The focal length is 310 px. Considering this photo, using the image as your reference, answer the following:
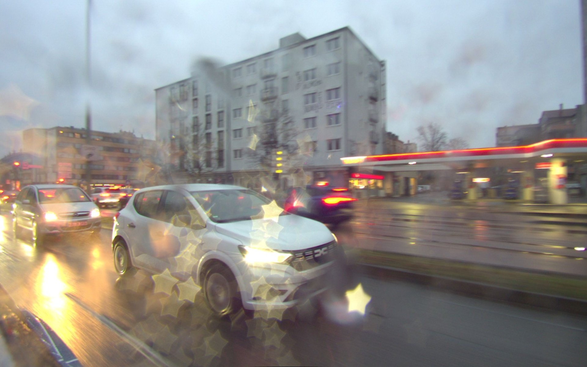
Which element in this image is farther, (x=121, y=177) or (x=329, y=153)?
(x=329, y=153)

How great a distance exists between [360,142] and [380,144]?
767 cm

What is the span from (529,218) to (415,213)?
5.88 meters

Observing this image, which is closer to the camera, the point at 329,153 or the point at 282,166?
the point at 282,166

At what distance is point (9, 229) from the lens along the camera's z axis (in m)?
10.7

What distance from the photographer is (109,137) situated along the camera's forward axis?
14.2 m

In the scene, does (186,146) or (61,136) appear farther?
(186,146)

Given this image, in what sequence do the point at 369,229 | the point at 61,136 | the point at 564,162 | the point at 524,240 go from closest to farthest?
the point at 524,240 → the point at 369,229 → the point at 61,136 → the point at 564,162

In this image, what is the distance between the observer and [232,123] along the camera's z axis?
4292cm

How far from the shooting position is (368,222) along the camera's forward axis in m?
14.1

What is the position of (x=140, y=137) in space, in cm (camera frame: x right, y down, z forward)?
(-718, -210, 1473)

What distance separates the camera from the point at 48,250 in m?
8.93

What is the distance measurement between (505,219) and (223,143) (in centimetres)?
3550

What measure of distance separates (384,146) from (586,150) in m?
24.0

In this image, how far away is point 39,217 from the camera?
8976 mm

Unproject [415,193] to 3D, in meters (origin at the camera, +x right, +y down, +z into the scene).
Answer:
(22.88, 1.96, 55.31)

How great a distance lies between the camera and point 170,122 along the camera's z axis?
51.2m

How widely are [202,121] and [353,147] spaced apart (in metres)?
24.5

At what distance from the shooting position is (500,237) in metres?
9.47

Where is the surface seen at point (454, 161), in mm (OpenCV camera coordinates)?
(14129, -1788, 26041)

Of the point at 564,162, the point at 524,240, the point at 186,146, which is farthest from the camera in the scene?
the point at 186,146

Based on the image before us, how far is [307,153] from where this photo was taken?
35.9 metres

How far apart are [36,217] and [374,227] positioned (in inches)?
447
